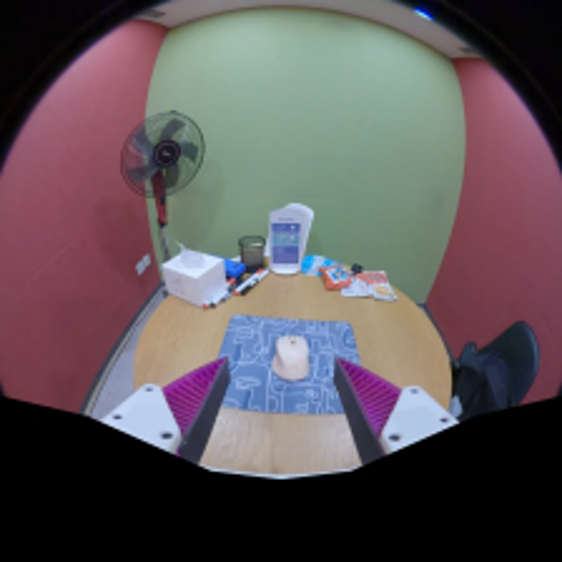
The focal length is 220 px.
Estimate the distance from the camera to the spot at pixel 259,349.

Depth: 45 centimetres.

How far does the camera sit from the spot at pixel 141,239?

Roughly 142 centimetres.

closest to cam between the spot at pixel 402,342 and the spot at pixel 440,382?

The spot at pixel 440,382 is closer.

